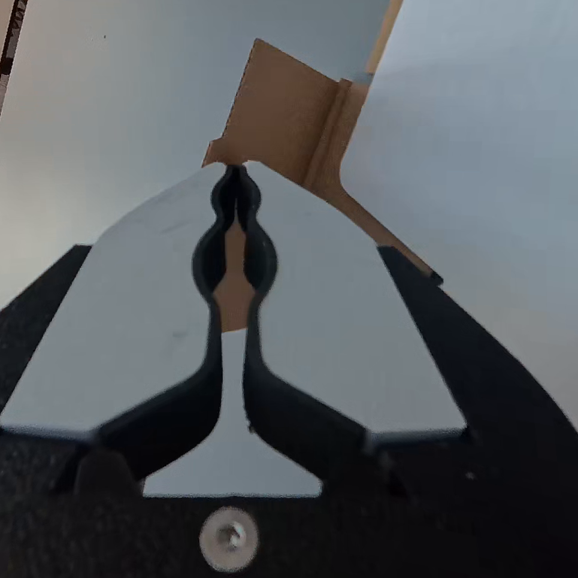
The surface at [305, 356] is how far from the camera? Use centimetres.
7.6 centimetres

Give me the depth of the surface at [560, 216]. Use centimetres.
13.9 centimetres

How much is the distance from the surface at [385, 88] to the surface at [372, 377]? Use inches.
4.7 inches

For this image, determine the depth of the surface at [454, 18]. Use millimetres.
147 millimetres

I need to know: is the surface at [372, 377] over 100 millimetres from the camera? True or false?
false

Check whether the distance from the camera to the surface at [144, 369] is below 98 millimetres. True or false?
true

